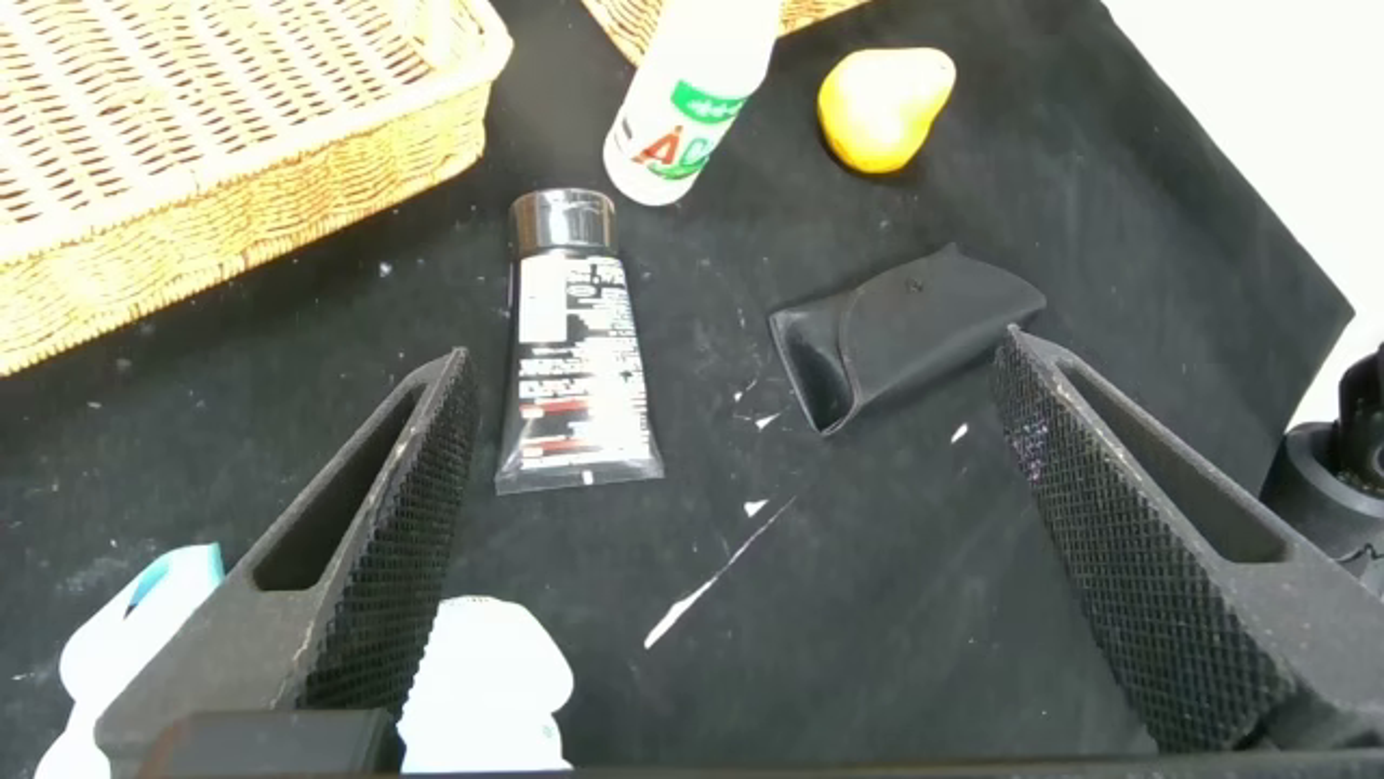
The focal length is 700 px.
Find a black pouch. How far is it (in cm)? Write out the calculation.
Position in the image: (876, 338)
Edges: (883, 272), (936, 377)
Span in the image = sqrt((936 - 883)**2 + (377 - 272)**2) = 118 px
Physical span ~ 6.4 cm
Distance from the camera = focal length * physical span / span in the image = 700 * 6.4 / 118 = 38.0 cm
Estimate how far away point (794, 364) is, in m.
0.376
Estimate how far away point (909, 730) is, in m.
0.325
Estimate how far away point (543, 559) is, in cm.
29.1
